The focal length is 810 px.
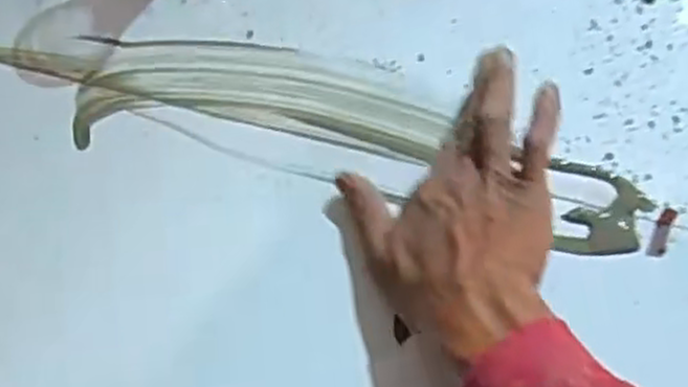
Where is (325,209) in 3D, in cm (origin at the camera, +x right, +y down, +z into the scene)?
(-1.1, 0.9, 51.0)

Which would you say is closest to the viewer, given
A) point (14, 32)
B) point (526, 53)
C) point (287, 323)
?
point (287, 323)

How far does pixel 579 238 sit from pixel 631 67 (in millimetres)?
131

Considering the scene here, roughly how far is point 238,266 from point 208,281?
19 mm

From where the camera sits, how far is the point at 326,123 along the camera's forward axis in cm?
54.1

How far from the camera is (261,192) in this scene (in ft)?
1.72

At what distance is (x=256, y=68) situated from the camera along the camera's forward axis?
22.35 inches

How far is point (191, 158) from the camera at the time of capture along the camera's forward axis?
54.6 centimetres

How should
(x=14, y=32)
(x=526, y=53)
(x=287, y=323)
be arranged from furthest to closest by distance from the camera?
1. (x=14, y=32)
2. (x=526, y=53)
3. (x=287, y=323)

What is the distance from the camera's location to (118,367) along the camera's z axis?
0.49 metres

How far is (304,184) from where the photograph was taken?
0.52 meters

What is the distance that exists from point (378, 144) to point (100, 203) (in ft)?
0.59

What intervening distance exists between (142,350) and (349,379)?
4.85 inches

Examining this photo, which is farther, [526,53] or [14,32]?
[14,32]

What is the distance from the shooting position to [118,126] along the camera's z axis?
22.22 inches

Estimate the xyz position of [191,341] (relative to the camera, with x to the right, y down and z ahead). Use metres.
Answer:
(-0.087, 0.084, 0.493)

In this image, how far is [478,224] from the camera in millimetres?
434

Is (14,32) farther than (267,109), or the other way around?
(14,32)

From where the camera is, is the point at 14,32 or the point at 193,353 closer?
the point at 193,353

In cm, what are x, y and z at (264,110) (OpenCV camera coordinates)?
(-5.3, -5.7, 55.3)

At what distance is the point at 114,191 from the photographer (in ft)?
1.78

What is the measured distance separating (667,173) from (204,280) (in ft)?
0.96

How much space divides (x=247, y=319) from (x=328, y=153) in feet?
0.38
